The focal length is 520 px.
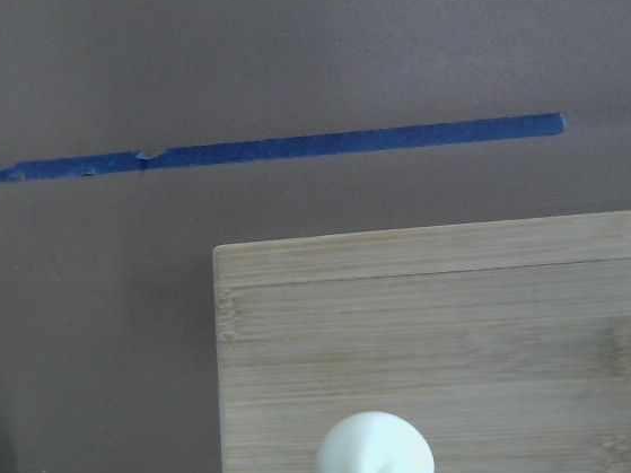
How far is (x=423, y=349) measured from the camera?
21.6cm

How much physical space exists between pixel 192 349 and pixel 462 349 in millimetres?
124

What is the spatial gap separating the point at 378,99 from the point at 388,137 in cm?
1.9

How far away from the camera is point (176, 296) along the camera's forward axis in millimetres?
251

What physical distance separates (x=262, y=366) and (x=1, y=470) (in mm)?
146

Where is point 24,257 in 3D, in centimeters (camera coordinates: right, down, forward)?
(-14.6, 1.1, 26.4)

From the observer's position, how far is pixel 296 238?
0.231 metres

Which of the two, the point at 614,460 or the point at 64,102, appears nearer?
the point at 614,460

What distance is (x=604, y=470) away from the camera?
0.664ft

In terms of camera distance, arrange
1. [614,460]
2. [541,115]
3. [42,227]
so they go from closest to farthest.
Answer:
[614,460], [541,115], [42,227]

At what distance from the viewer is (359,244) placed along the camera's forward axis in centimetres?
22.6

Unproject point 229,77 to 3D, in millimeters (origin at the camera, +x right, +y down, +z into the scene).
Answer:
(-42, -78, 259)

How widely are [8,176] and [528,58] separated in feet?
0.859

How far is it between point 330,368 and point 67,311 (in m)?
0.135

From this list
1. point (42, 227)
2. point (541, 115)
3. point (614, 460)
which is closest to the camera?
point (614, 460)

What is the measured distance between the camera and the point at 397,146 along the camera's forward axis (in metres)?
0.245

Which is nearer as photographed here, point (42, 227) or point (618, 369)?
point (618, 369)

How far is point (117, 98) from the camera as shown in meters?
0.265

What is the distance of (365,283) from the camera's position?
223mm

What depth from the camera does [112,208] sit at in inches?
10.24

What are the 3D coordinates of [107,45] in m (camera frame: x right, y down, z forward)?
(-0.106, -0.097, 0.269)

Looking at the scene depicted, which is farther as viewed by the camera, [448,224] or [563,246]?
[448,224]

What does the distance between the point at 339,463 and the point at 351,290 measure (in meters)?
0.076
